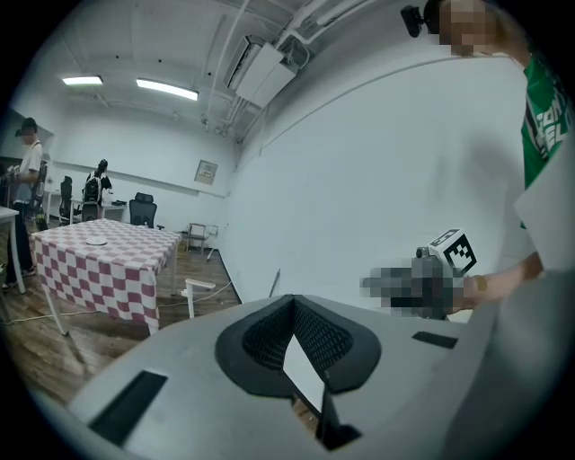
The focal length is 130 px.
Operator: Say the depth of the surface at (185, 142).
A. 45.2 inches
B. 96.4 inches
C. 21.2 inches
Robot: B
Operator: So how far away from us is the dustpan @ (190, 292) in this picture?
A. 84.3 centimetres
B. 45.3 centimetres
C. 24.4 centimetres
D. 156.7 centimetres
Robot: B
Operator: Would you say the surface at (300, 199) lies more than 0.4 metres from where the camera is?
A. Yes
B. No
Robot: A
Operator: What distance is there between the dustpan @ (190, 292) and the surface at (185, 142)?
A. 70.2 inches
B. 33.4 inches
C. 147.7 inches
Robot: C
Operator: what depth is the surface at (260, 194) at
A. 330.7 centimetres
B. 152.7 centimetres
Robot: B
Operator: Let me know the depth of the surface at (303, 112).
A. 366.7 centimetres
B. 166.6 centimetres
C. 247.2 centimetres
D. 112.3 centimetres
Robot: D
